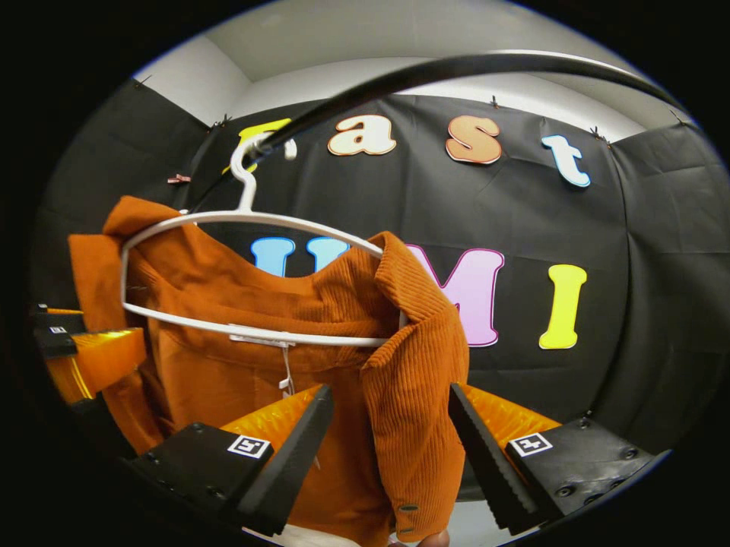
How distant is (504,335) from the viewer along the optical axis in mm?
593

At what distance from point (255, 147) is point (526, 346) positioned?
31.28 inches

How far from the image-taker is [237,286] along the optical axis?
19.5 centimetres

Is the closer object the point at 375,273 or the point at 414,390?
the point at 414,390

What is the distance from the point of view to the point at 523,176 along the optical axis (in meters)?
0.631

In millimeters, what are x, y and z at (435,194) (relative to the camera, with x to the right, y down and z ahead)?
(209, -274, 685)

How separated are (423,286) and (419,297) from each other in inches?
0.49

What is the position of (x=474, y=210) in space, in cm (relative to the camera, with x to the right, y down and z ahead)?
(32.3, -21.7, 65.7)

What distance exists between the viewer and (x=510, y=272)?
0.611 metres

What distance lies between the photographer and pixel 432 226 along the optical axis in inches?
26.54

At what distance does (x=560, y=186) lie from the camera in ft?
1.958

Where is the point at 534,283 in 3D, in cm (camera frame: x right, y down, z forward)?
(49.6, 3.2, 59.2)

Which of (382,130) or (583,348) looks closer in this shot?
(583,348)

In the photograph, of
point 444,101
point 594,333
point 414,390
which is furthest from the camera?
point 444,101

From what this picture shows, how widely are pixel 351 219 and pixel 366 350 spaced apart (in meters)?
0.591

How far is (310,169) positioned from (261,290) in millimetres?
707

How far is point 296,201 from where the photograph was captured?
748mm

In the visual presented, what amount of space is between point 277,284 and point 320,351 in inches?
3.03

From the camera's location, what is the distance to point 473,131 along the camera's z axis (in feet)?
2.239

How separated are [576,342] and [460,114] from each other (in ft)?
3.394

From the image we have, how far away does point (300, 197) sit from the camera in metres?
0.748

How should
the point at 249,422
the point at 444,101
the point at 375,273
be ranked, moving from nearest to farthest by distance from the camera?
the point at 249,422 → the point at 375,273 → the point at 444,101

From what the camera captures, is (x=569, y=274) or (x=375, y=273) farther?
(x=569, y=274)
